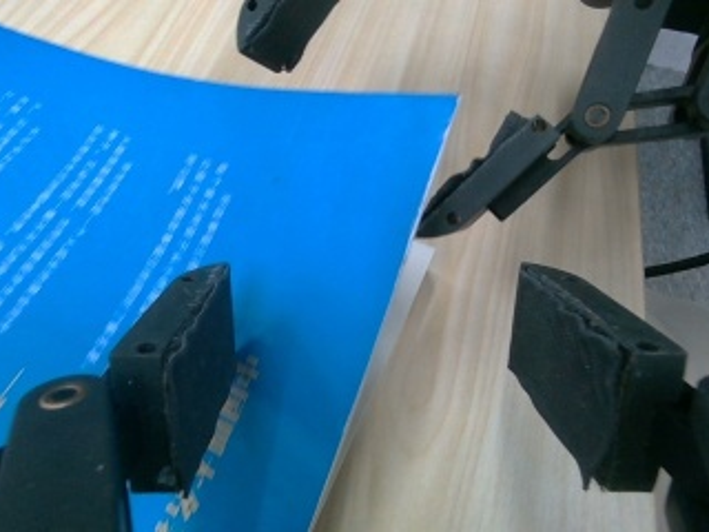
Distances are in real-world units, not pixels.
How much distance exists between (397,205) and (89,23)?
0.20 metres

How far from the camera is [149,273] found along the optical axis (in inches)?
4.36

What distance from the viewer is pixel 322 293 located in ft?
0.33

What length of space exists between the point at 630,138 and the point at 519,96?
0.410 ft

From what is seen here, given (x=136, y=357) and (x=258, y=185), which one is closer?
(x=136, y=357)

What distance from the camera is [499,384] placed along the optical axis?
157 mm

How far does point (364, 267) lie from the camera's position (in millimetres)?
103

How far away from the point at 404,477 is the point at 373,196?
81 mm

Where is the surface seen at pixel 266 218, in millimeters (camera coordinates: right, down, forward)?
(-22, -12, 118)

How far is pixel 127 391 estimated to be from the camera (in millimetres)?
62

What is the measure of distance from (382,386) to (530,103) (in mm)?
154

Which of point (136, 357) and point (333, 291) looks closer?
point (136, 357)

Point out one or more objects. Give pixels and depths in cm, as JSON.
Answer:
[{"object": "blue cover", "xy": [83, 200], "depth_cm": 13.3}]

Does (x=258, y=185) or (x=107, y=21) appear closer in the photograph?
(x=258, y=185)

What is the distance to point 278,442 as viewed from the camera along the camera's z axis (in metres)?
0.09

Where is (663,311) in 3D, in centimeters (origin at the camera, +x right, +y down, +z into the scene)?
(16.7, 2.5, 26.8)

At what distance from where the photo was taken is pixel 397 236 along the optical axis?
12.1 cm

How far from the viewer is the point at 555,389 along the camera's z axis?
84mm
